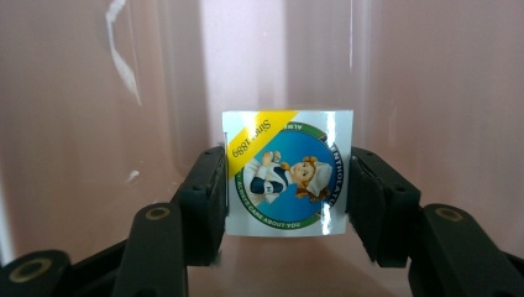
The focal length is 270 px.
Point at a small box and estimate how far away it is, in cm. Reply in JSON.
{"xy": [288, 145], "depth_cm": 9.5}
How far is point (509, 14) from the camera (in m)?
0.178
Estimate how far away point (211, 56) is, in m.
0.181
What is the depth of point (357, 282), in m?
0.212
